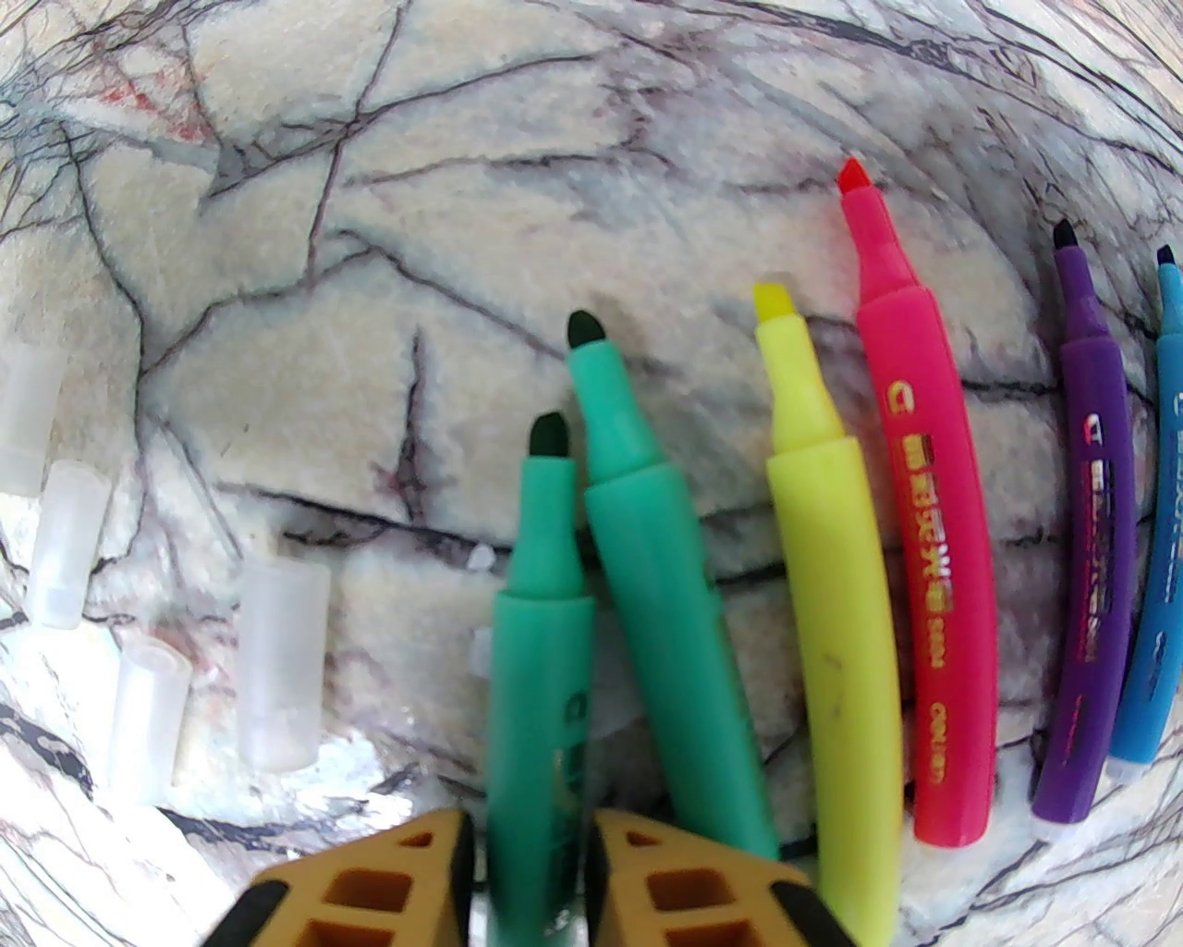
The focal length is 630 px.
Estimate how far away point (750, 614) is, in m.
0.09
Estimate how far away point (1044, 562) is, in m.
0.08
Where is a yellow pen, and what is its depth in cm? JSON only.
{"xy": [819, 485], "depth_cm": 8.0}
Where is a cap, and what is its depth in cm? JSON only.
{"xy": [285, 593], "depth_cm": 10.1}
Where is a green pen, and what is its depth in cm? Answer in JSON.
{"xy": [642, 521], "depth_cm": 8.2}
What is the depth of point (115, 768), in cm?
10.9
